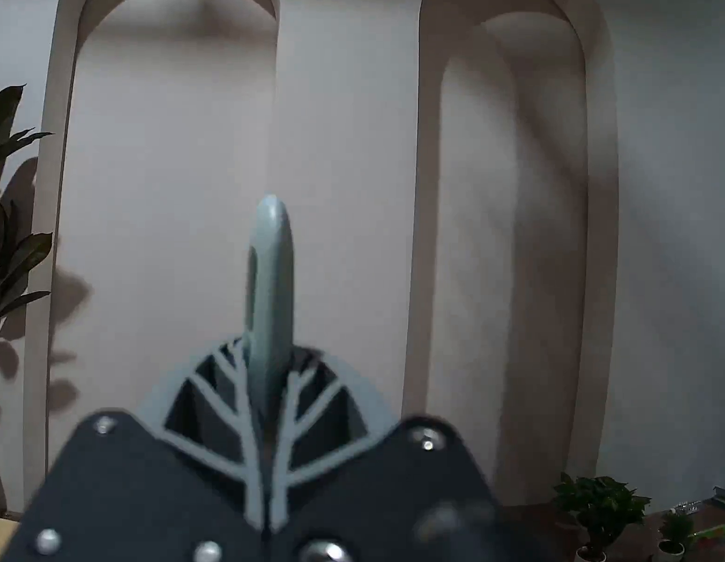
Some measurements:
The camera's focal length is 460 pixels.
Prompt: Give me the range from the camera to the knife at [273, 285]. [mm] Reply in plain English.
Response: From where the picture was taken, the knife at [273, 285] is about 101 millimeters away.

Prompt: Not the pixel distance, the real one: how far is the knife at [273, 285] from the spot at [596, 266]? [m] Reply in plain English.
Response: From the knife at [273, 285] to the spot at [596, 266] it is 2.012 meters.

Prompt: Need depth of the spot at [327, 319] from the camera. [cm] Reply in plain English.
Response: In camera coordinates, the spot at [327, 319] has a depth of 154.3 centimeters.

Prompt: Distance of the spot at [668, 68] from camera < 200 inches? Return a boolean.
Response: true

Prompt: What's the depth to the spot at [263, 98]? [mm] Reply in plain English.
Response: In camera coordinates, the spot at [263, 98] has a depth of 1612 millimeters.

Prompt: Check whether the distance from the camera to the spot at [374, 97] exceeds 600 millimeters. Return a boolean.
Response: true

